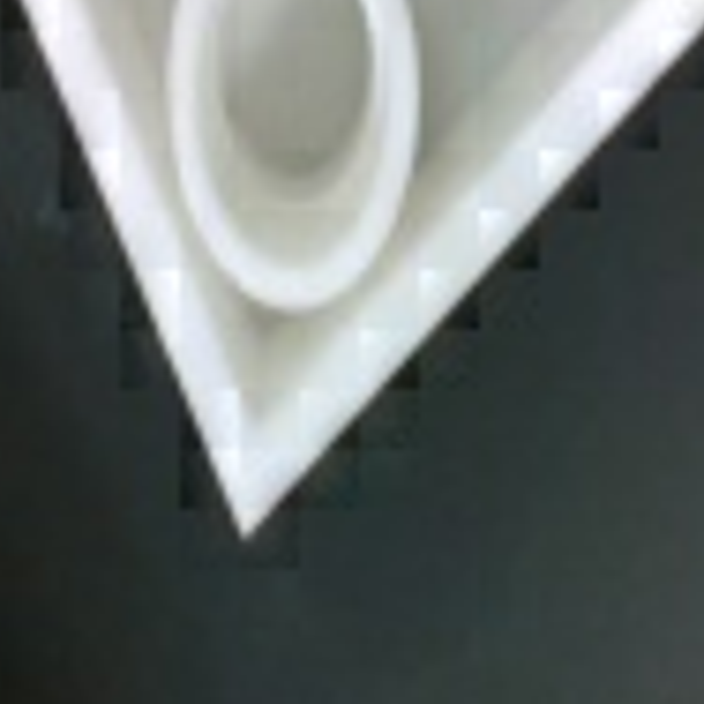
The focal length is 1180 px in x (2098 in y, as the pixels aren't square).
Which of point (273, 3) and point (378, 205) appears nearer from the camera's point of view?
point (378, 205)

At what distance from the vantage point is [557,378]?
19.1cm

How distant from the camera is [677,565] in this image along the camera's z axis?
19.7 cm

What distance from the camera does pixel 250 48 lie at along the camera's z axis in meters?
0.18

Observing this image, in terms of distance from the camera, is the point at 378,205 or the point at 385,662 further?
the point at 385,662

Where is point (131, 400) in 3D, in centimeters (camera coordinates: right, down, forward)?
(-3.5, 0.4, 18.9)

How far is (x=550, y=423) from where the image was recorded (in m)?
0.19

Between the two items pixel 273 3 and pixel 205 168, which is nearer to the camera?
pixel 205 168

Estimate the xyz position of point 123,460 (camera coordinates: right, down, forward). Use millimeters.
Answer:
(-37, 10, 191)

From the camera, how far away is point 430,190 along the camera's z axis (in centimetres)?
17.1

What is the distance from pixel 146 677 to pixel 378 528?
41 millimetres

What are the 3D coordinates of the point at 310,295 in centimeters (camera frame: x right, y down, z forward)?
(-0.5, -0.4, 15.7)

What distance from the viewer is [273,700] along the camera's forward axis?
0.650 ft

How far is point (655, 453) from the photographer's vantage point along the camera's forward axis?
194mm

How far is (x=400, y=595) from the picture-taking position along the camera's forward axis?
196 mm

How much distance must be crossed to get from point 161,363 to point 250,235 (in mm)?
35

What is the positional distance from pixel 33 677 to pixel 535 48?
0.10 metres

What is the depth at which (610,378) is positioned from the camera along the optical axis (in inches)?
7.55

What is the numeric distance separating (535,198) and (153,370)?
0.215ft

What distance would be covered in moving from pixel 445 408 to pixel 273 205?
0.04m

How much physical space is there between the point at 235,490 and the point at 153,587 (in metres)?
0.04
